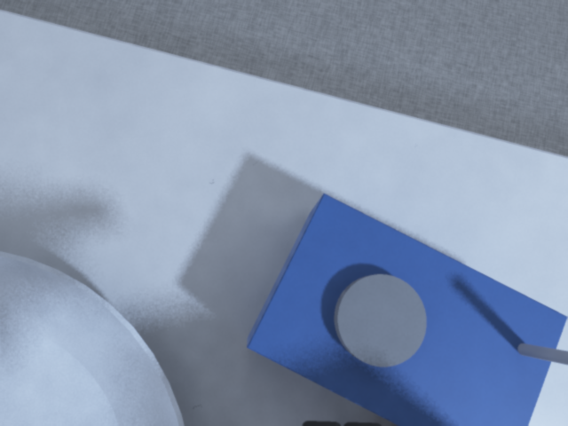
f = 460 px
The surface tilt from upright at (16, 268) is 45°.
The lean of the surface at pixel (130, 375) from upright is 56°.
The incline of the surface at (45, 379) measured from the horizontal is 0°.
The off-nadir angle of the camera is 11°.
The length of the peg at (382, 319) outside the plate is 0.7 cm.
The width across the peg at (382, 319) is 3.4 cm.
